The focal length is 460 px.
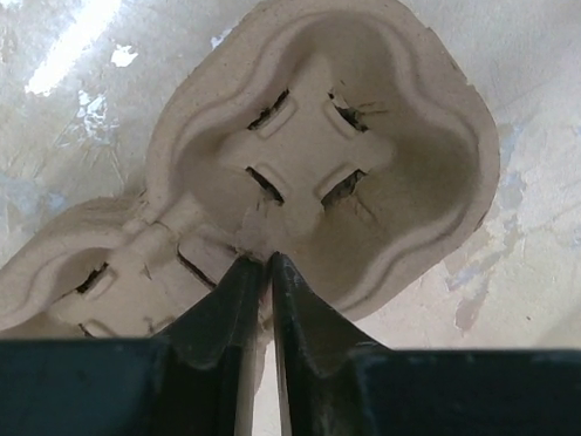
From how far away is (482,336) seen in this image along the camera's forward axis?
270mm

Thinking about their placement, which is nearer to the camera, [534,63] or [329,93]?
[329,93]

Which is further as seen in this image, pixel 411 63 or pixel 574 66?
pixel 574 66

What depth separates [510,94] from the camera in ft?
0.725

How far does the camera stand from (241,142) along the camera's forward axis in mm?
182

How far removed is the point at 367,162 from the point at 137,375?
0.530 ft

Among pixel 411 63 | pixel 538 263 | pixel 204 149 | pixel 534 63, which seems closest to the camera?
pixel 411 63

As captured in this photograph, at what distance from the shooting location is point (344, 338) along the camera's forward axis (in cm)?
8.1

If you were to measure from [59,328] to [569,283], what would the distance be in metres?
0.259

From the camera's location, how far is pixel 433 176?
0.545 feet

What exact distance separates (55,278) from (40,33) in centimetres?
11.2

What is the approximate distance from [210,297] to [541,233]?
0.211 m

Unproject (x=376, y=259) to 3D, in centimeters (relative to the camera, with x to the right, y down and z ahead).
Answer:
(3.0, 1.5, 16.4)

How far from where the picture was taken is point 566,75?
0.221m

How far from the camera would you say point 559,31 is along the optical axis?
0.213m

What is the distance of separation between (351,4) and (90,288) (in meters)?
0.128

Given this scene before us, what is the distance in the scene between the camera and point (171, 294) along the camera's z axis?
6.12 inches

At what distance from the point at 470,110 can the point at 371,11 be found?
4.4cm

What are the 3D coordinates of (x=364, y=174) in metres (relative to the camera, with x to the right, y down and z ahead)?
(0.030, -0.018, 0.188)

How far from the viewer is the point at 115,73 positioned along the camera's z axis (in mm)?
200

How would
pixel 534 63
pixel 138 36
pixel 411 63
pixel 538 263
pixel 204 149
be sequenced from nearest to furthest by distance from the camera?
pixel 411 63
pixel 204 149
pixel 138 36
pixel 534 63
pixel 538 263

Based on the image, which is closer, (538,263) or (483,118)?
(483,118)

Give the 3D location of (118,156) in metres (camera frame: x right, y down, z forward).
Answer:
(-0.081, -0.029, 0.213)
